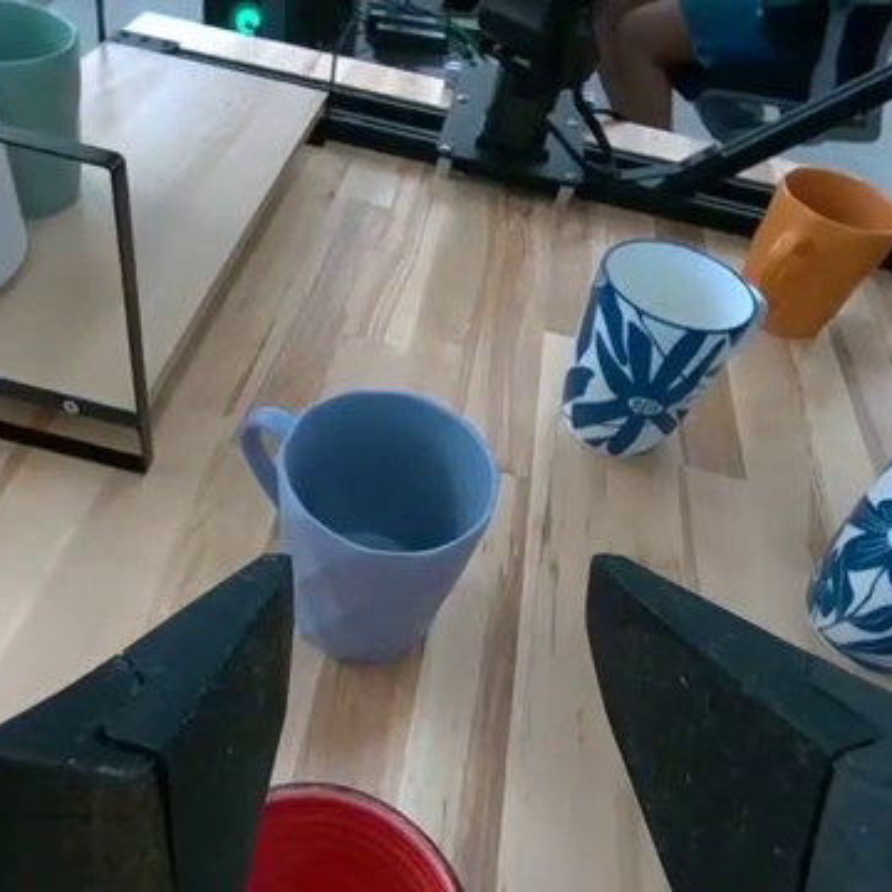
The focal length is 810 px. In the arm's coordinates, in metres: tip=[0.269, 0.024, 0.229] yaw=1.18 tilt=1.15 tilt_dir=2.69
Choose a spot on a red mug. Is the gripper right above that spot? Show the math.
Red mug: at (353, 851)
Where the gripper would land: below the picture
Error right in the picture ~ 0.003 m
Error up in the picture ~ 0.024 m
Picture right, in the arm's axes = (cos(yaw), sin(yaw)) = (cos(1.18), sin(1.18)) = (0.381, 0.925)
Picture up, in the arm's axes = (-sin(yaw), cos(yaw)) = (-0.925, 0.381)
Move = error right * picture right + error up * picture up = 0.003 * (0.381, 0.925) + 0.024 * (-0.925, 0.381) = (-0.021, 0.012) m
Target = tip + move = (0.269, 0.024) + (-0.021, 0.012) = (0.248, 0.036) m
Distance to move = sqrt((-0.021)**2 + 0.012**2) = 0.024 m
Lined up (within 0.02 m)? 0.024 >= 0.02, so no
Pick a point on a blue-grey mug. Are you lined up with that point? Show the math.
Blue-grey mug: at (375, 519)
Where the gripper would land: below the picture
Error right in the picture ~ 0.016 m
Error up in the picture ~ 0.196 m
Picture right, in the arm's axes = (cos(yaw), sin(yaw)) = (cos(1.18), sin(1.18)) = (0.381, 0.925)
Picture up, in the arm's axes = (-sin(yaw), cos(yaw)) = (-0.925, 0.381)
Move = error right * picture right + error up * picture up = 0.016 * (0.381, 0.925) + 0.196 * (-0.925, 0.381) = (-0.175, 0.089) m
Target = tip + move = (0.269, 0.024) + (-0.175, 0.089) = (0.094, 0.113) m
Distance to move = sqrt((-0.175)**2 + 0.089**2) = 0.196 m
Lined up (within 0.02 m)? 0.196 >= 0.02, so no
